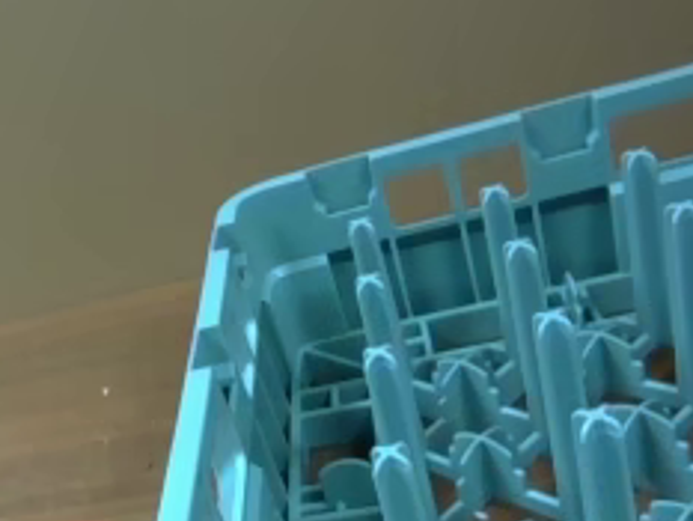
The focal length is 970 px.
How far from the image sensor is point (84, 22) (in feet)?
1.863

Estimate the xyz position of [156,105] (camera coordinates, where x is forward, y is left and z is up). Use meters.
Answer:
(0.592, 0.118, 0.095)

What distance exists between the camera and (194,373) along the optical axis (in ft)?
1.040

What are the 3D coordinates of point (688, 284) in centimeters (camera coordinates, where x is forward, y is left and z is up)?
(38.5, -11.9, -1.0)

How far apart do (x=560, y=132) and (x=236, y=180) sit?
0.224 meters

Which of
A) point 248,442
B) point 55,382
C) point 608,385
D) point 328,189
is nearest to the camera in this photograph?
point 248,442

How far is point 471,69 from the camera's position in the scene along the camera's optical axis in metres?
0.593

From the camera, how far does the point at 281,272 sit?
46.1cm

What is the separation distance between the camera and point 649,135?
1.522 feet

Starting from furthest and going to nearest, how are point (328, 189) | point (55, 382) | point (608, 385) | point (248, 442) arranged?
point (55, 382), point (328, 189), point (608, 385), point (248, 442)

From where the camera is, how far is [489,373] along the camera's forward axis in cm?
43.3

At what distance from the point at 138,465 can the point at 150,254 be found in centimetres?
20.6

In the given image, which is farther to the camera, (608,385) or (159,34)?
(159,34)

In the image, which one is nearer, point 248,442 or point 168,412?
point 248,442

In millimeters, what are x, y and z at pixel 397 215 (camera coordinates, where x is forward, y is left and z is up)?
(471, -21, 20)

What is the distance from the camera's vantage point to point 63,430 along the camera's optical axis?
50.5cm

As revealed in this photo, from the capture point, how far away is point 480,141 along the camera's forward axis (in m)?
0.455

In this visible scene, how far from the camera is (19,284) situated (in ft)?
2.093

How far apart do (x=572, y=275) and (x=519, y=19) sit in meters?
0.181

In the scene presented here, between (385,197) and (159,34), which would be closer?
(385,197)

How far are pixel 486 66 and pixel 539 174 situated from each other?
0.152 meters

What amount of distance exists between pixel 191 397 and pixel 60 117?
0.342 metres

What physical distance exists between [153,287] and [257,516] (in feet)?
1.129
